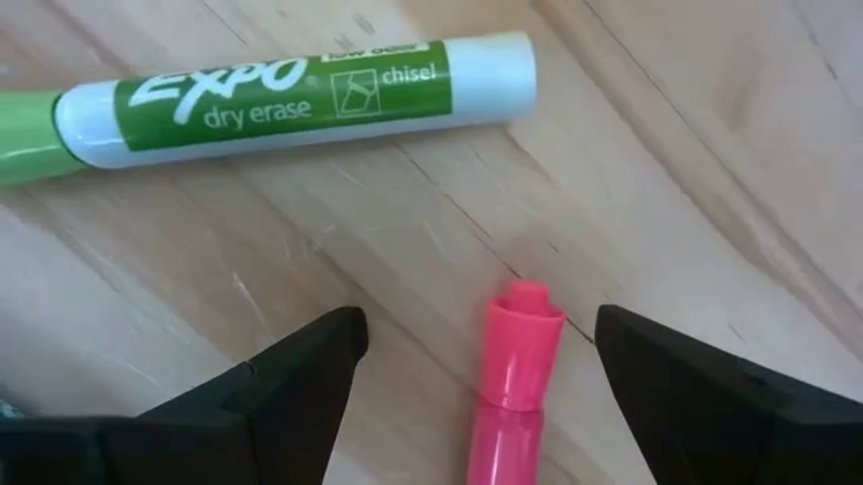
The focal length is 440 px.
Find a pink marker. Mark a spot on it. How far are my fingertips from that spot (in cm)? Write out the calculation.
Where the fingertips would meet: pixel (475, 319), depth ≈ 10.9 cm
Pink marker: pixel (526, 321), depth ≈ 8.9 cm
Forward = object depth - fingertip depth = 8.9 - 10.9 = -2.0 cm
Right of the fingertips ≈ 0.9 cm
Down from the fingertips ≈ -0.3 cm
Straight-line distance = √(forward² + right² + down²) = √((-2.0)² + 0.9² + (-0.3)²) = 2.2 cm
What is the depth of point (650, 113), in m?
0.101
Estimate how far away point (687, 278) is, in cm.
10.8
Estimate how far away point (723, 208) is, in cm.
10.7
